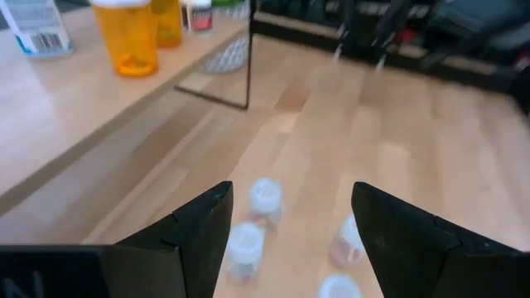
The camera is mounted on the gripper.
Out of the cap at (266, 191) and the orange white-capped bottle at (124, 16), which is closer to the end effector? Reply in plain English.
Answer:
Between the cap at (266, 191) and the orange white-capped bottle at (124, 16), my fingertips are closest to the cap.
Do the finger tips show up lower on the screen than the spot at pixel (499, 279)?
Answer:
No.
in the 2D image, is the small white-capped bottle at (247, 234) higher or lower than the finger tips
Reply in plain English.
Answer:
In the 2D image, the small white-capped bottle at (247, 234) appears lower than the finger tips.
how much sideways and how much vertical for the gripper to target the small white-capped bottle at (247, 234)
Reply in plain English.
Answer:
In its own frame, the gripper should go toward the small white-capped bottle at (247, 234) by 3 centimetres to the left and 9 centimetres down.
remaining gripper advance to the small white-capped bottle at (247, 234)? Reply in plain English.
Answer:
Ignoring sideways offset, the small white-capped bottle at (247, 234) is ahead of the fingertips along the tool axis by 10 centimetres.
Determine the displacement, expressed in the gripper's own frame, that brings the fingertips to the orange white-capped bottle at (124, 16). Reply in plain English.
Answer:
Using the gripper's own axes, the move from the fingertips to the orange white-capped bottle at (124, 16) is 12 centimetres to the left, 8 centimetres up and 12 centimetres forward.
